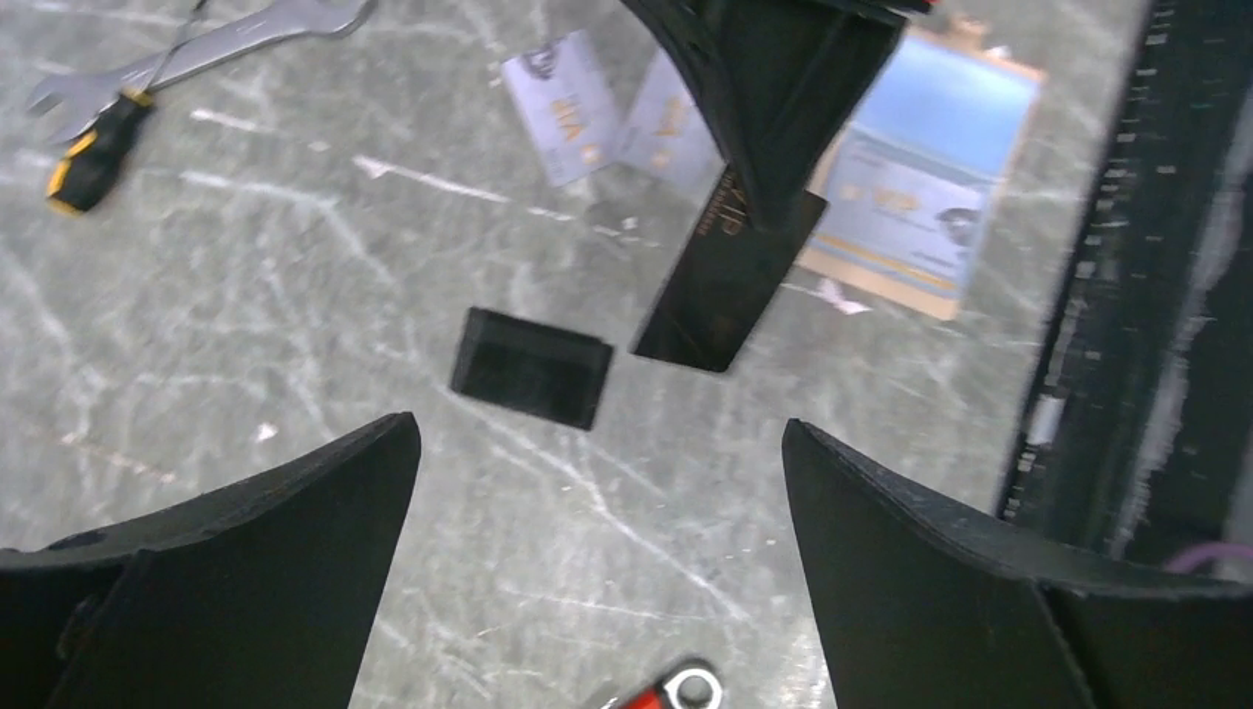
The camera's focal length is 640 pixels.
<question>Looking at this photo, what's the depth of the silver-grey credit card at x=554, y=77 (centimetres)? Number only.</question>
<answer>39.3</answer>
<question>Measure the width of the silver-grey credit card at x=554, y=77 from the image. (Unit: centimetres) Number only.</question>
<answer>5.5</answer>
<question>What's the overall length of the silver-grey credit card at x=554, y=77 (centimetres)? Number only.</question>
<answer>8.4</answer>
